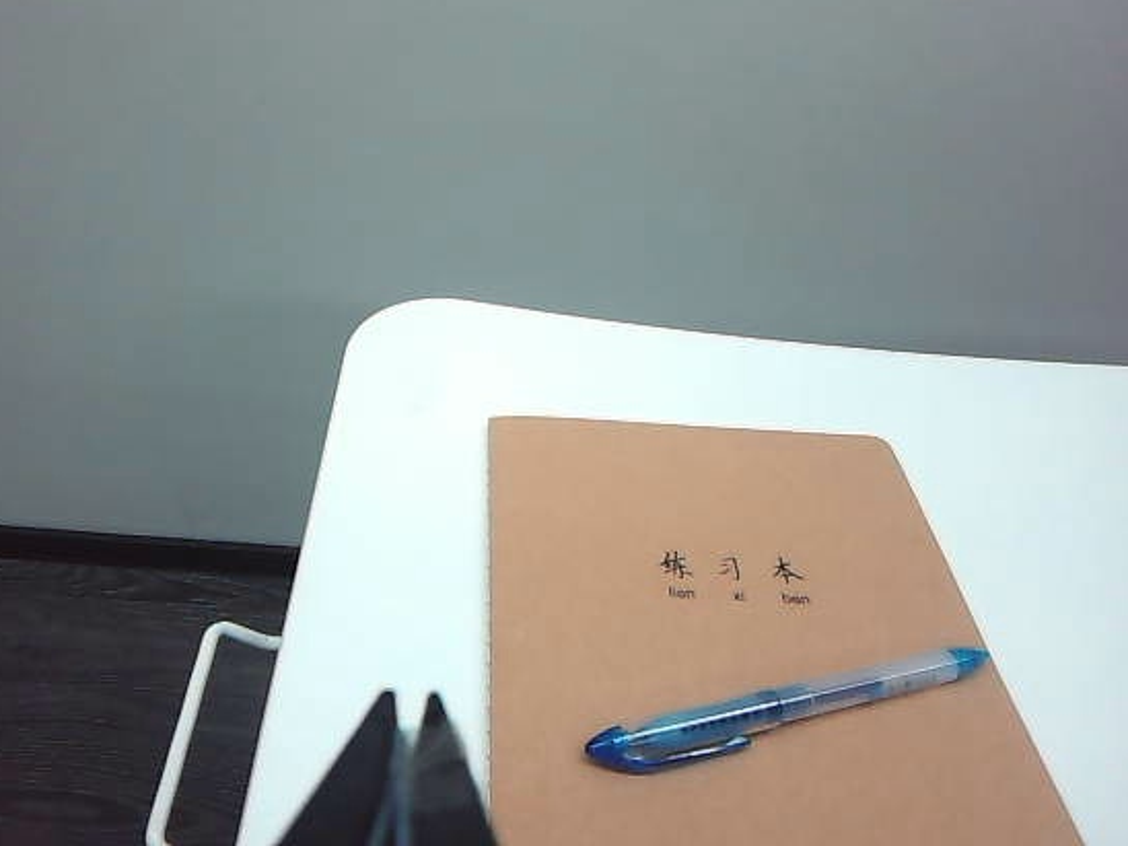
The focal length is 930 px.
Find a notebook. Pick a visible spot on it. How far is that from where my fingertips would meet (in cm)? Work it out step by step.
Where the fingertips would meet: at (405, 729), depth ≈ 9.5 cm
Notebook: at (678, 567), depth ≈ 35.6 cm
Ahead = object depth − fingertip depth = 35.6 − 9.5 = 26.1 cm
Right of the fingertips ≈ 7.8 cm
Down from the fingertips ≈ 4.3 cm
Straight-line distance = √(ahead² + right² + down²) = √(26.1² + 7.8² + 4.3²) = 27.6 cm
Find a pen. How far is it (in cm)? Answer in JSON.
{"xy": [711, 731], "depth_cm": 29.5}
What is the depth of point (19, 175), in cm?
83.6
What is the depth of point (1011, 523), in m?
0.390
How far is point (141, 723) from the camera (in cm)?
102.5
